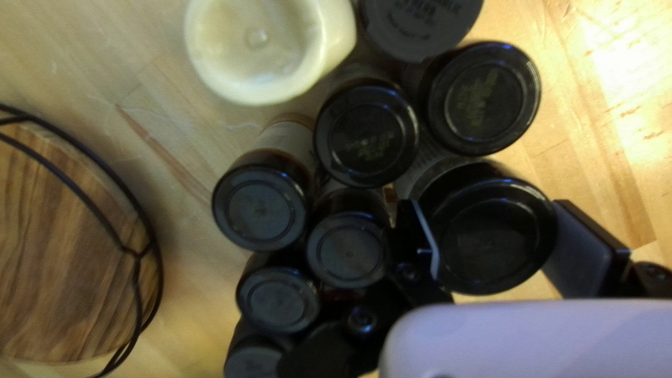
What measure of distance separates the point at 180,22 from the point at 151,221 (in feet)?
0.495

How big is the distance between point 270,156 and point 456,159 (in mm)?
84

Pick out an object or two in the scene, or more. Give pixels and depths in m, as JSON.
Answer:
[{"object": "pale bottle", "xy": [270, 45], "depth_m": 0.110}, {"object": "large black-lidded jar", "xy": [490, 234], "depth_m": 0.148}]

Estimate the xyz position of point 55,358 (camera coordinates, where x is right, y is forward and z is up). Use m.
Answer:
(-0.245, 0.322, -0.143)

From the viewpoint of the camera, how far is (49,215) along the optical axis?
0.859ft

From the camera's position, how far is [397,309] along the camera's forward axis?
10.6 cm

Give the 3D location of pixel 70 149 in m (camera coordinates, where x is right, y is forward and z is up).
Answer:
(-0.177, 0.246, 0.031)

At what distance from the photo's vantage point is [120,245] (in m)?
0.268

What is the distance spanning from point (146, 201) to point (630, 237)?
1.227ft

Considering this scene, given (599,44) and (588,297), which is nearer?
(588,297)

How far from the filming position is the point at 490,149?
5.88 inches

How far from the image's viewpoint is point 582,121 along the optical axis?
248mm

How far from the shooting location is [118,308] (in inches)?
11.63

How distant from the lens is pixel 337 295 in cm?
20.0

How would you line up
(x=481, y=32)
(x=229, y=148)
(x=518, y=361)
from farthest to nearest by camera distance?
(x=229, y=148) → (x=481, y=32) → (x=518, y=361)

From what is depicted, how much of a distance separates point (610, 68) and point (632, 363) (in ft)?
0.770

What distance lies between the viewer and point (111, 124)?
0.851 feet
